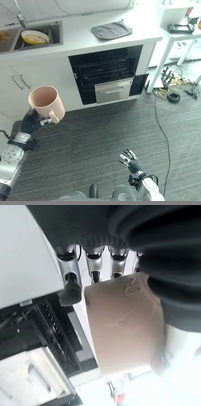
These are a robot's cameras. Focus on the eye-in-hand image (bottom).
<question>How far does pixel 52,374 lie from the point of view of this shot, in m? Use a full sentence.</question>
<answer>In camera coordinates, pixel 52,374 has a depth of 0.494 m.</answer>
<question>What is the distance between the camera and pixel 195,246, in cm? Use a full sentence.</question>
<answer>In this image, the depth of pixel 195,246 is roughly 4.2 cm.</answer>
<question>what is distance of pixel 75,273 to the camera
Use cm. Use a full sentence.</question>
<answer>Along the camera's viewing axis, pixel 75,273 is 12.8 cm out.</answer>
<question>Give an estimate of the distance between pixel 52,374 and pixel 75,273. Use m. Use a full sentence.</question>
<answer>The actual distance between pixel 52,374 and pixel 75,273 is close to 0.490 m.</answer>
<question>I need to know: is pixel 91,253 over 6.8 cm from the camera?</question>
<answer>yes</answer>
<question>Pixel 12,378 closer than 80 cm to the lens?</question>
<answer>yes</answer>
